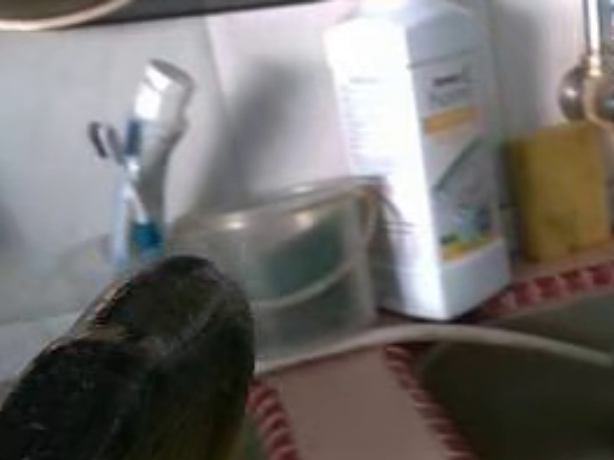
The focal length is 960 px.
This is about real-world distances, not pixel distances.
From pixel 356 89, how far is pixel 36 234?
9.02 inches

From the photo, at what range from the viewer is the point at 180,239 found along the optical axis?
1.879 ft

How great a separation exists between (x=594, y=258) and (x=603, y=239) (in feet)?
0.099

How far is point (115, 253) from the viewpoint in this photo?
1.921ft

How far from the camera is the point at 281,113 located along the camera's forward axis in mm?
655

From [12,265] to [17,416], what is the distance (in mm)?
600

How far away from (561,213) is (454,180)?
0.128m

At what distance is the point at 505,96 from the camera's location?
679mm

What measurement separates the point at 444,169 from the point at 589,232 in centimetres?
16.4

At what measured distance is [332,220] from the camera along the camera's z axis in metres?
0.561

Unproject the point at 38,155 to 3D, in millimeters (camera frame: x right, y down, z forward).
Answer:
(-167, -47, 634)

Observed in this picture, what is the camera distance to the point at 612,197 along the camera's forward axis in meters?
0.698

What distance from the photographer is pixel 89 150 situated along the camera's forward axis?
63.9 cm

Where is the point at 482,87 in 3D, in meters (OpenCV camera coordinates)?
(0.113, -0.092, 0.594)

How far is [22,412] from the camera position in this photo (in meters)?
0.071

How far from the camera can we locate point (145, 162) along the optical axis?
0.567m

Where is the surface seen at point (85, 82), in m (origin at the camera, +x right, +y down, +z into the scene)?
(-0.138, -0.094, 0.630)
